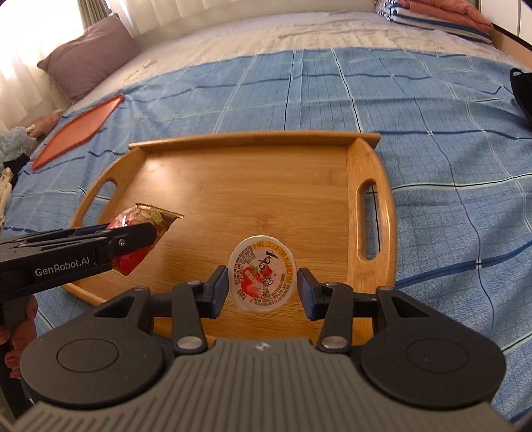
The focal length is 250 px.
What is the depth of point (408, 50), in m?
0.495
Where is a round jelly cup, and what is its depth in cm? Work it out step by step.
Pixel: (261, 277)
Opposite edges: (258, 235), (265, 311)
Apparent size = √((265 - 258)² + (311 - 235)²) = 76 px
Physical size ≈ 4.4 cm
Distance from the camera = focal length × physical size / apparent size = 250 × 4.4 / 76 = 14.5 cm
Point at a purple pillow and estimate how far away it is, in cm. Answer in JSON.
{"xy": [90, 56], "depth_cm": 92.8}
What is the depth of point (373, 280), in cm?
16.7
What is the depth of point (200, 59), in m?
0.697
